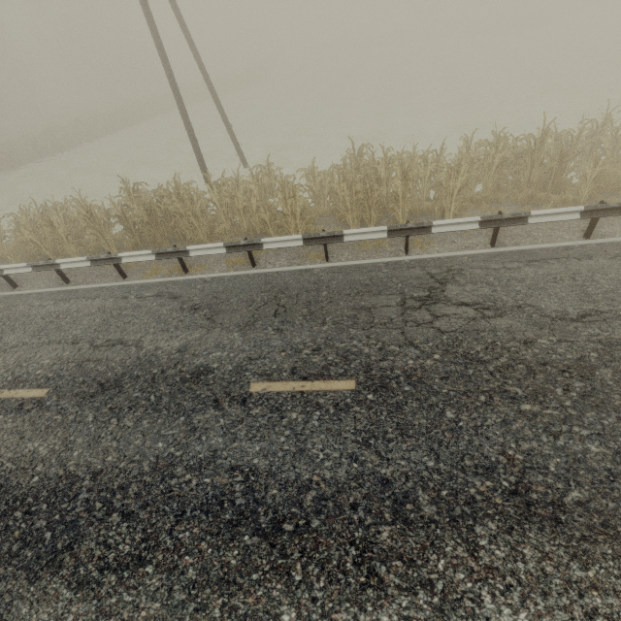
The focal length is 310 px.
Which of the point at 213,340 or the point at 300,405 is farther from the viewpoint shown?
the point at 213,340

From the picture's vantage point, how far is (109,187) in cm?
1953

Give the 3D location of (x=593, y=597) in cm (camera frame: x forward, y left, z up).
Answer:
(295, -268, -272)

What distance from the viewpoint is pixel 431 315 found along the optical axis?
19.2 ft

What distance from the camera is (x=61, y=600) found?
3596 millimetres

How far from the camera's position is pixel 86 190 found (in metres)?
19.8

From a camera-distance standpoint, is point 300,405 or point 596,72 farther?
point 596,72

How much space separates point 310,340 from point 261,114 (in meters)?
28.9

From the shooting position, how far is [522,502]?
354 cm

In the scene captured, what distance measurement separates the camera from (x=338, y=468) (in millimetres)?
4117

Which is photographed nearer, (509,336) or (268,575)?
(268,575)

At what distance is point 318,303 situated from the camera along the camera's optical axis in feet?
21.9

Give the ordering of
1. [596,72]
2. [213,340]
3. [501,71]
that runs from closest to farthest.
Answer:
1. [213,340]
2. [596,72]
3. [501,71]

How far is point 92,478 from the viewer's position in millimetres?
4555

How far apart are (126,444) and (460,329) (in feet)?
19.2

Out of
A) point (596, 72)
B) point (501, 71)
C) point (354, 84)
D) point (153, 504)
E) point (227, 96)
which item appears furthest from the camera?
point (227, 96)

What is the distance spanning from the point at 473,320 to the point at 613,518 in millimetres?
3071

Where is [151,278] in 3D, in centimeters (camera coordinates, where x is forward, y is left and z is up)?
(871, 445, 88)

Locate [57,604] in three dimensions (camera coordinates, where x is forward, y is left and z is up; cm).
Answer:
(357, 291, -339)
